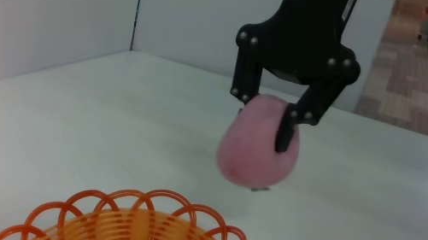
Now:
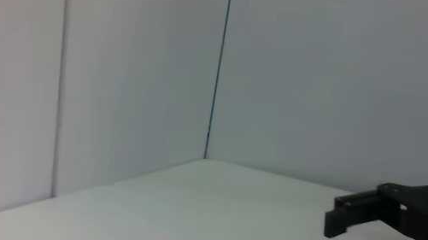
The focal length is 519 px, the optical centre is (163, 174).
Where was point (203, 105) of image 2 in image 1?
out of view
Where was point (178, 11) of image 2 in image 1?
out of view
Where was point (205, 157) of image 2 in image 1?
[131, 49]
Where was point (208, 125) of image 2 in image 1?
[135, 13]
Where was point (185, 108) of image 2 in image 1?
out of view
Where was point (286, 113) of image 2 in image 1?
[217, 4]
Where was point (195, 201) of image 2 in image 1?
[120, 97]
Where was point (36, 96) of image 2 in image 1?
out of view
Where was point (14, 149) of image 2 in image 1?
out of view
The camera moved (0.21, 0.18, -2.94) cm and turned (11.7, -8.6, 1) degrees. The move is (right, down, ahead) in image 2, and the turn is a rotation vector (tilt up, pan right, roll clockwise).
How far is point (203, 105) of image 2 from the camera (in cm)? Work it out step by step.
In image 1: out of view, so can't triangulate
Estimated depth ≈ 85.5 cm
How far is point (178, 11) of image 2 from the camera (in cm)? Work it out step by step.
In image 1: out of view, so can't triangulate
Estimated depth ≈ 73.0 cm
